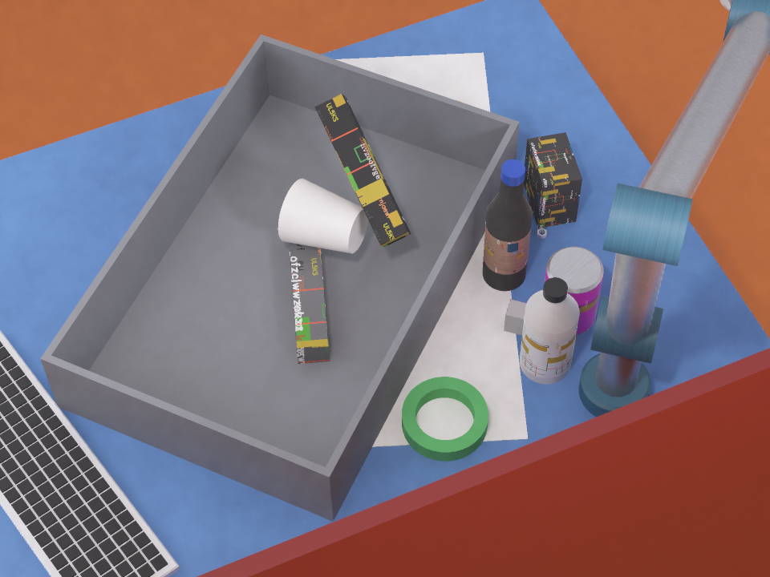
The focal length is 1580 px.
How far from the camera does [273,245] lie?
2.21 m

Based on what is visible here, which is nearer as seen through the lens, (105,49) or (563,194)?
(563,194)

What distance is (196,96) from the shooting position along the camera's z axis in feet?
7.76

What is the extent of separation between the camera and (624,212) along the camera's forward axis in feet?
5.07

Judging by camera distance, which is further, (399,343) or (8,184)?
(8,184)

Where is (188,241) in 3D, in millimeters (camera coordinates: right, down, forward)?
(-274, -66, 2213)

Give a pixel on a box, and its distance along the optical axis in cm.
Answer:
(362, 171), 206.8 cm

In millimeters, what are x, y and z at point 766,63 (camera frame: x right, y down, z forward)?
(779, -460, 3233)

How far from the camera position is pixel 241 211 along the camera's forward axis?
7.352 feet

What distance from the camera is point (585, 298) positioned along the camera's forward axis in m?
2.05

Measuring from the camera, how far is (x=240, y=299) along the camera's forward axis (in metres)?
2.16

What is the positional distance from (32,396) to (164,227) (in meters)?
0.29

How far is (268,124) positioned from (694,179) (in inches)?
34.51

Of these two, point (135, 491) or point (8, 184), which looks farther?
point (8, 184)

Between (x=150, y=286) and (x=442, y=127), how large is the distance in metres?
0.47

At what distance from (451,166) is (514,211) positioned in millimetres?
274

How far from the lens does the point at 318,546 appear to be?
150.4 cm

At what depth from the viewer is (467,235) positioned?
83.35 inches
